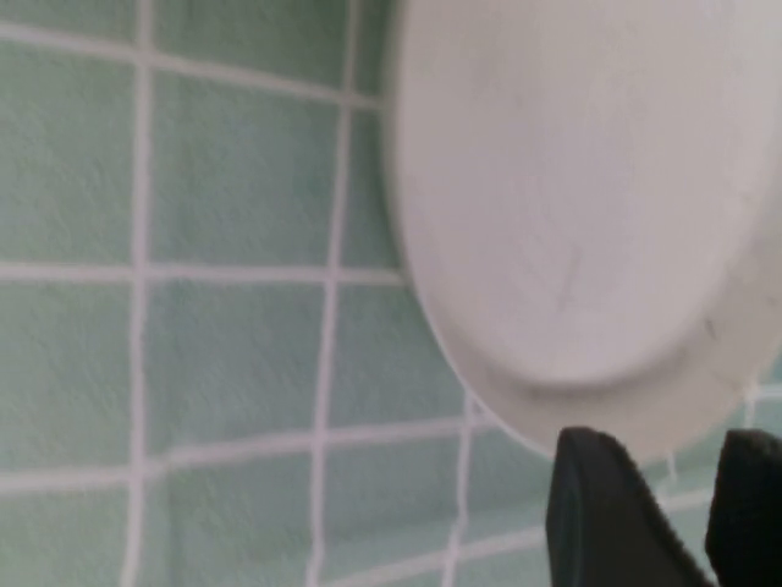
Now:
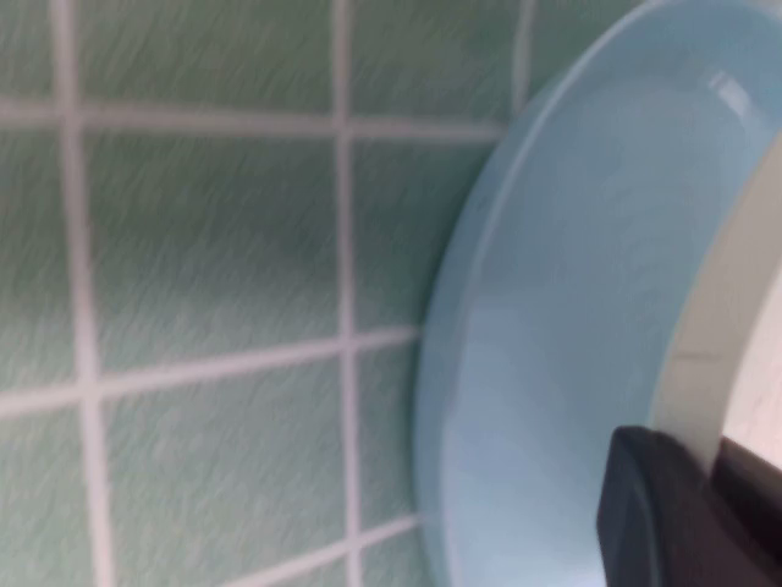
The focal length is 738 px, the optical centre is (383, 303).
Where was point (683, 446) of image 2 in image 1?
on the gripper
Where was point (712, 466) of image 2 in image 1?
on the gripper
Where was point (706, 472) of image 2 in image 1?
on the gripper
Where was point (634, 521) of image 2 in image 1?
on the gripper
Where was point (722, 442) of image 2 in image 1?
on the gripper
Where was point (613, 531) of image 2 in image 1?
on the gripper
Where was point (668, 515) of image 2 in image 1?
on the gripper
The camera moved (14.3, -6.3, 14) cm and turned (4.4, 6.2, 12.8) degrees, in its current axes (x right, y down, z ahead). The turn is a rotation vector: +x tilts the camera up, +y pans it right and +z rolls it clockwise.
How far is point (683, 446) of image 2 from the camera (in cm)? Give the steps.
Same point in image 1: it moves with the camera, so can't triangulate
Depth ≈ 10.5 cm
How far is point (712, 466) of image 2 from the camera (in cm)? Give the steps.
Same point in image 1: it moves with the camera, so can't triangulate
Depth ≈ 10.1 cm
